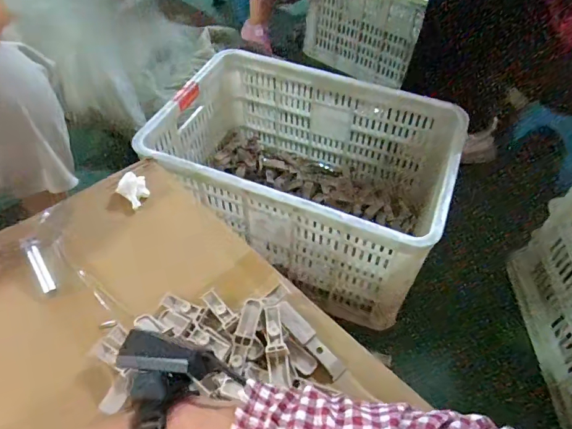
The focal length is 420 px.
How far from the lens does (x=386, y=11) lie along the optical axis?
1127mm

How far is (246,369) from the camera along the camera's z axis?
1.418ft

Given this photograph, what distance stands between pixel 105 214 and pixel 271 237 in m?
0.280

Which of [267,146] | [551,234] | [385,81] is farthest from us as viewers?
[385,81]

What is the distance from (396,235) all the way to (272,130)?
1.599 feet

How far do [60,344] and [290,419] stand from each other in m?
0.318

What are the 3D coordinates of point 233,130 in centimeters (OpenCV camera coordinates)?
(-13.0, -20.8, 105.1)

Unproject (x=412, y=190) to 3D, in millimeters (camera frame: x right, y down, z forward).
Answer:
(266, -50, 892)

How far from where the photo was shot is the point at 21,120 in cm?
59.8

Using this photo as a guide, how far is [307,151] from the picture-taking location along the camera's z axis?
981 mm

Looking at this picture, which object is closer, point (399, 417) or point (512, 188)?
point (399, 417)

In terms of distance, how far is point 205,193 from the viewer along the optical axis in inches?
28.59

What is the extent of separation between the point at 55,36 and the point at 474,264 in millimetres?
1130

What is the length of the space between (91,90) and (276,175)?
521 mm

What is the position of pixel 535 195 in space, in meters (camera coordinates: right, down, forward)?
(0.455, -0.034, 0.773)

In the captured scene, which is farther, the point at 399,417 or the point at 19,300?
the point at 19,300

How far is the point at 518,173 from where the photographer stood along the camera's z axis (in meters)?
0.817

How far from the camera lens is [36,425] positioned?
1.335 ft

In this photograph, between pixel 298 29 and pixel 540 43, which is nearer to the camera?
pixel 540 43

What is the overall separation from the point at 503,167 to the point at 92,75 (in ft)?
3.227

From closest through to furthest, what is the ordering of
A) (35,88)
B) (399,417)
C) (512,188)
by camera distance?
(399,417), (35,88), (512,188)

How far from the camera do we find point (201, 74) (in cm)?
83.1

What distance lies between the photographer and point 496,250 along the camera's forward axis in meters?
0.875
